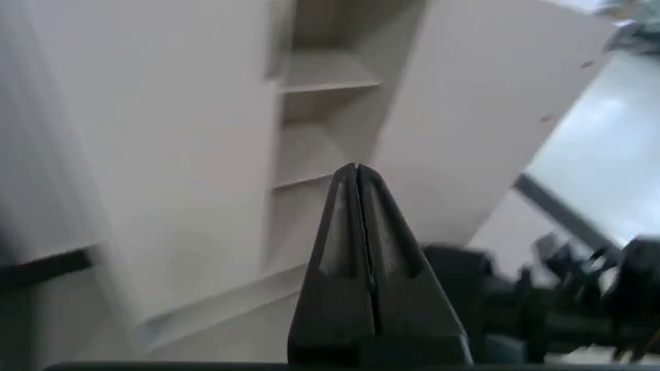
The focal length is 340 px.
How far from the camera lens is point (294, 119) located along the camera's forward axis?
0.822m
